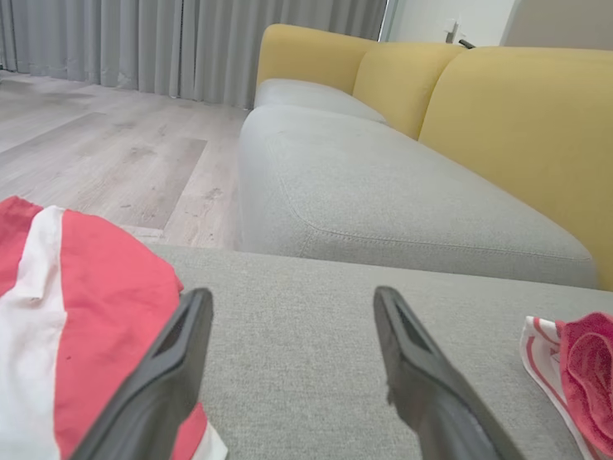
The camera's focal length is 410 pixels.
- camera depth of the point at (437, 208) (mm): 674
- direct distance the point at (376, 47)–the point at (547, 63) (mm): 1635
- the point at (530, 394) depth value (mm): 247
